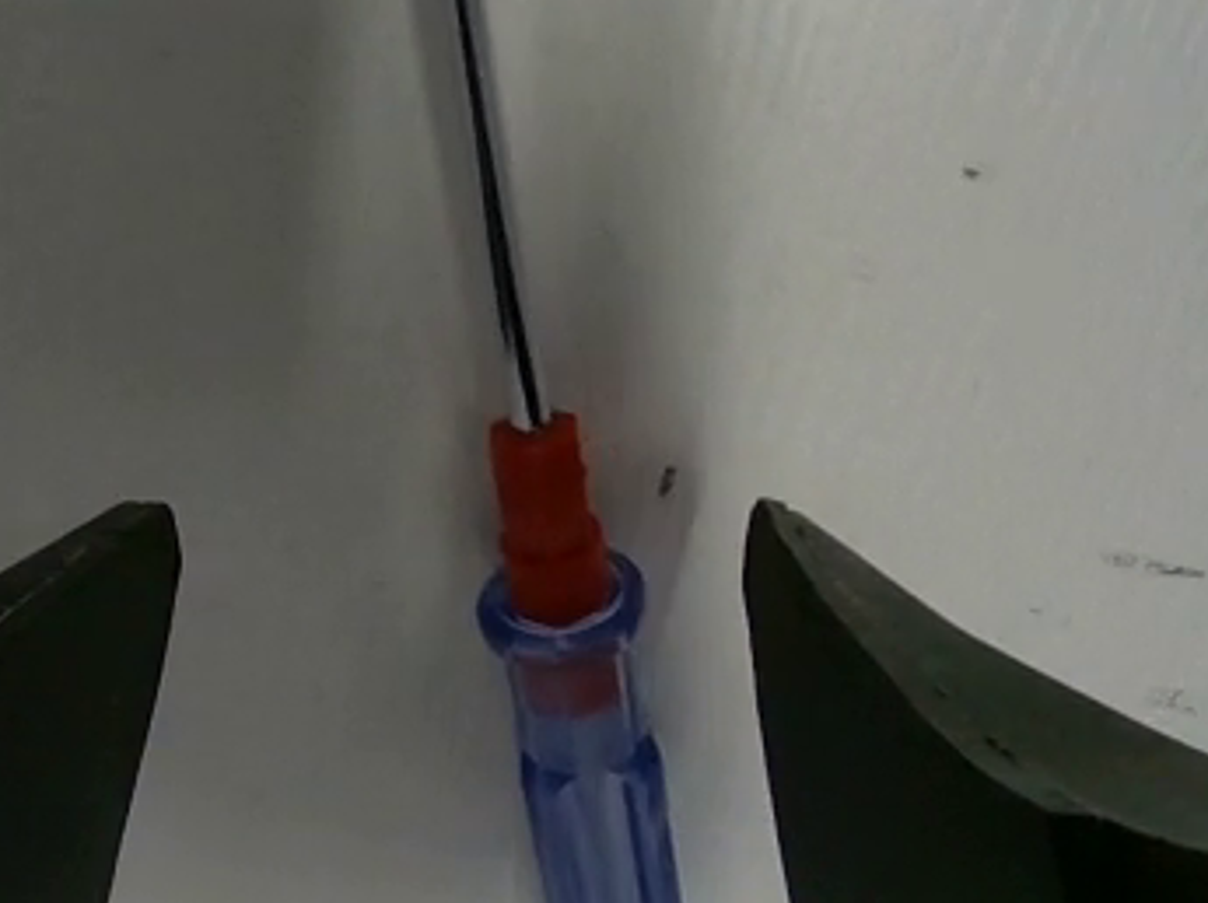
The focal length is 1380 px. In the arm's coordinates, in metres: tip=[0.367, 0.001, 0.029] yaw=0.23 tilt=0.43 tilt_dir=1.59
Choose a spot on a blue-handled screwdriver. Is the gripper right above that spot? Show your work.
Blue-handled screwdriver: at (561, 603)
Where the gripper would land: (445, 444)
Offset right in the picture ≈ 0.012 m
Offset up in the picture ≈ -0.013 m
Picture right, in the arm's axes = (cos(yaw), sin(yaw)) = (cos(0.23), sin(0.23)) = (0.974, 0.228)
Picture up, in the arm's axes = (-sin(yaw), cos(yaw)) = (-0.228, 0.974)
Move = offset right · picture right + offset up · picture up = 0.012 · (0.974, 0.228) + (-0.013) · (-0.228, 0.974) = (0.015, -0.010) m
New position = tip + move = (0.367, 0.001) + (0.015, -0.010) = (0.382, -0.009) m
Distance to move = √(0.015² + (-0.010)²) = 0.018 m
Lined up (within 0.02 m)? 0.018 < 0.02, so yes
